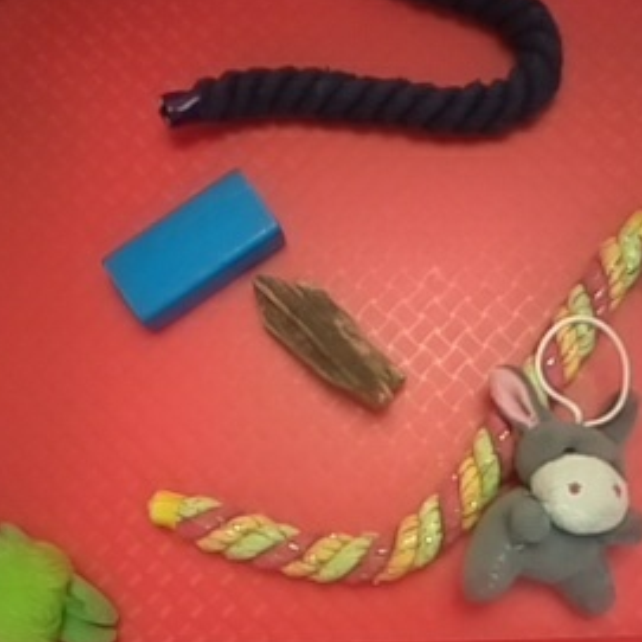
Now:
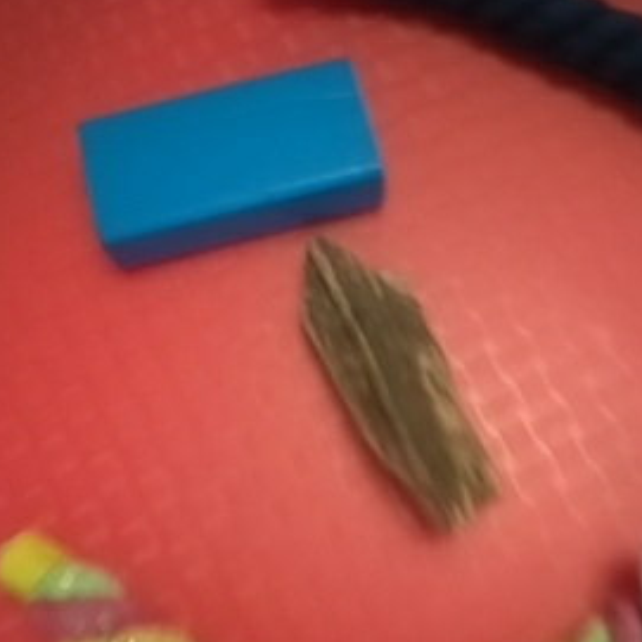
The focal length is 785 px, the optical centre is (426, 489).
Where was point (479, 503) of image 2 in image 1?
[394, 387]
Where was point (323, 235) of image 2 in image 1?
[259, 273]
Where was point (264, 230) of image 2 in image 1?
[224, 281]
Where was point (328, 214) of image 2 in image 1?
[258, 259]
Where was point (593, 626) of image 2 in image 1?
[479, 431]
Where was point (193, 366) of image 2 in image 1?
[213, 370]
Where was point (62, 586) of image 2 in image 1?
[190, 508]
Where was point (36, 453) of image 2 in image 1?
[146, 449]
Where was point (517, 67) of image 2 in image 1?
[333, 131]
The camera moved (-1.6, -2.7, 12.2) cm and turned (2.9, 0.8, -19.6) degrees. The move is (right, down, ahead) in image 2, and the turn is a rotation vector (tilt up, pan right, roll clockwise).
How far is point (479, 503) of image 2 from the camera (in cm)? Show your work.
In image 1: (394, 387)
Lens distortion: small
Corrected for the turn = (394, 387) rotated by (-2.9, -0.8, 19.6) degrees = (413, 420)
Parallax in y = 420 - 503 = -83 px
Pixels from centre = 420 - 489 = -69 px
Depth = (focal length × move down - pixels from centre × move ahead) / parallax = (785 × (-2.7) - (-69) × 12.2) / (-83) = (-2119.5 - (-841.8)) / (-83) = -1277.7 / (-83) = 15.4 cm
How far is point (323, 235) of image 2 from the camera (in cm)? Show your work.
In image 1: (259, 273)
Lens distortion: small
Corrected for the turn = (259, 273) rotated by (-2.9, -0.8, 19.6) degrees = (325, 269)
Parallax in y = 269 - 235 = 34 px
Pixels from centre = 269 - 489 = -220 px
Depth = (focal length × move down - pixels from centre × move ahead) / parallax = (785 × (-2.7) - (-220) × 12.2) / 34 = (-2119.5 - (-2684)) / 34 = 564.5 / 34 = 16.6 cm
